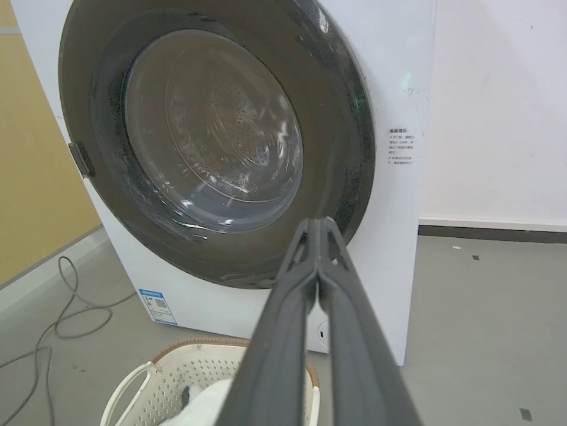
> What's the length of the vector from the spot at (86, 70) to the spot at (272, 77)?
Options: 0.81 m | 0.27 m | 1.41 m | 0.47 m
0.27 m
> What is the depth value of the spot at (276, 206)?
Options: 0.49 m | 1.59 m | 0.89 m | 2.85 m
0.49 m
> Looking at this photo, is the spot at (351, 98) or the spot at (84, 163) farther from where the picture was taken?
Options: the spot at (84, 163) | the spot at (351, 98)
the spot at (84, 163)
